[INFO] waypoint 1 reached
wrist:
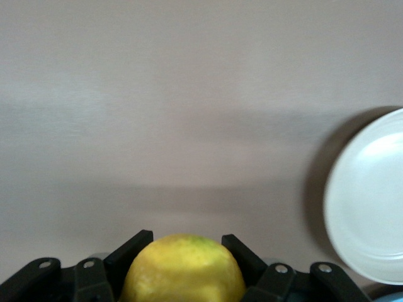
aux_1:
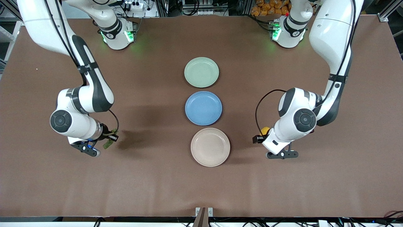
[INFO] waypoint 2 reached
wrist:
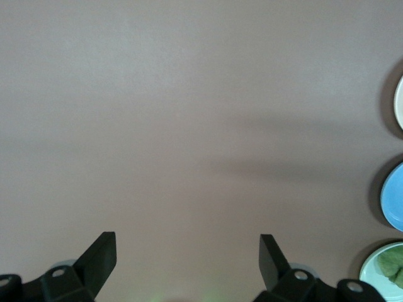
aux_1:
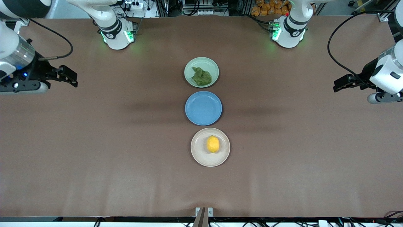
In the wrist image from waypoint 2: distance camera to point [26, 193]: 56.6cm
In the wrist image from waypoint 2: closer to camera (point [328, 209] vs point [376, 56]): point [376, 56]
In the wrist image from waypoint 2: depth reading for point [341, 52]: 48.0cm
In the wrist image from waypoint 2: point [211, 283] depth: 62.1cm
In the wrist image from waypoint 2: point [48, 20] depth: 47.2cm
